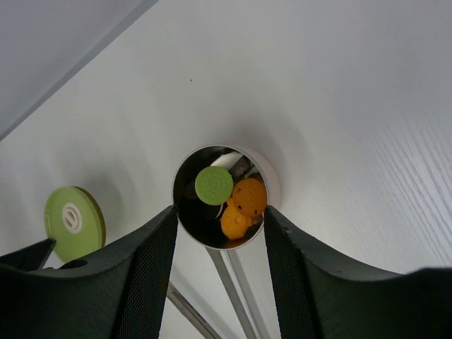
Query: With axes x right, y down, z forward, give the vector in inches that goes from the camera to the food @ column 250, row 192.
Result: (1.1, 0.9, 12.1)
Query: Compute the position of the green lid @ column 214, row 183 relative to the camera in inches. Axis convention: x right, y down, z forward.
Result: (-0.5, 0.5, 12.5)
